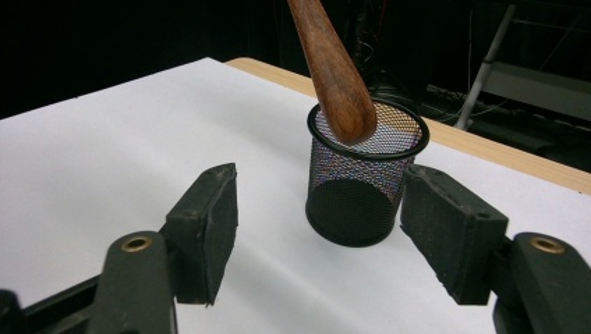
Roughly how much farther back than the spot at pixel (534, 245) is the spot at pixel (101, 63)? Don't use digits.
seventy centimetres
How far off is the spot at pixel (431, 49) from the spot at pixel (512, 39)? Don't use digits.
forty-four centimetres
Report the depth value at the spot at pixel (517, 127). Don't use digits.
one hundred seventy-one centimetres
So how far away from us is the spot at pixel (431, 49) in this picture? Don't use digits.
one hundred forty-four centimetres
